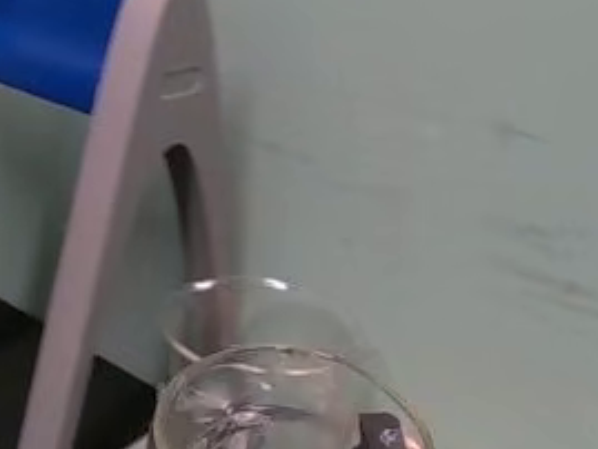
What's the distance from my viewpoint to the spot at (554, 245)? Answer in cm.
38.4 cm.
What's the distance from my viewpoint to the spot at (494, 218)? Answer in cm.
39.7 cm.
What's the distance from my viewpoint to the spot at (72, 23)? Answer in cm.
37.2 cm.
What's the distance from my viewpoint to the spot at (399, 41)? Answer in cm.
39.9 cm.
What's the distance from my viewpoint to the spot at (61, 294)? Answer in cm.
37.0 cm.
What's the distance from my viewpoint to the spot at (512, 341)? Answer in cm.
40.7 cm.
I want to know how far the spot at (527, 372) is from the camera. Answer in cm.
40.6 cm.
dist the spot at (512, 341) to the spot at (494, 218)? Answer in cm.
5.7 cm.
